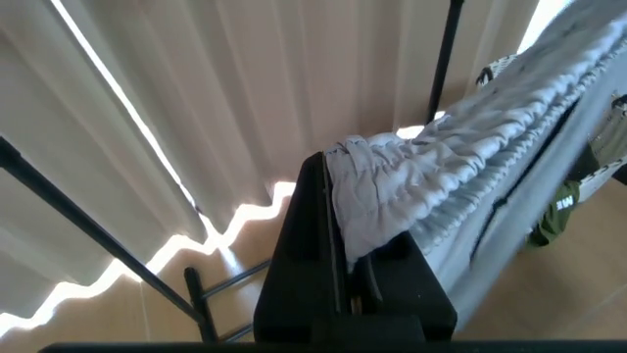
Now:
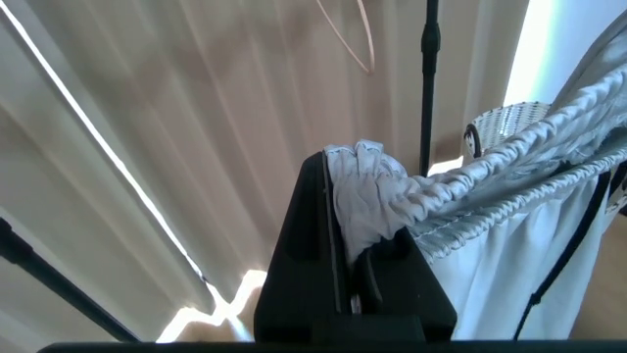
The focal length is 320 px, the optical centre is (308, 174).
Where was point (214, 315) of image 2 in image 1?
[205, 244]
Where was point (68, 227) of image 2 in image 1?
[57, 144]
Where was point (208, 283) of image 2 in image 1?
[201, 214]
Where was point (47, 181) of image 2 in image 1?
[31, 91]
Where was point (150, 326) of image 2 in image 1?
[143, 247]
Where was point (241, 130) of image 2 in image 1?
[243, 56]
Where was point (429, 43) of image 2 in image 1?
out of view
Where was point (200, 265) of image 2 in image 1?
[194, 195]
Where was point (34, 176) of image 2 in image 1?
[16, 84]
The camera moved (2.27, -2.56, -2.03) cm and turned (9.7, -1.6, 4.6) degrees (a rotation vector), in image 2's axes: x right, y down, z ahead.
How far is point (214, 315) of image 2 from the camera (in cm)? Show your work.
Same point in image 1: (205, 244)
Lens distortion: small
With the camera's turn undone = (205, 244) rotated by (-9.7, 1.6, -4.6) degrees = (218, 311)
Parallax in x = 218 - 214 = 4 px, too small to triangulate
Depth ≈ 106.0 cm
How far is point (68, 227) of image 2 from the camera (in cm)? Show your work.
Same point in image 1: (57, 144)
Lens distortion: small
With the camera's turn undone = (57, 144) rotated by (-9.7, 1.6, -4.6) degrees = (71, 218)
Parallax in y = 218 - 227 = -9 px, too small to triangulate
Depth ≈ 72.4 cm
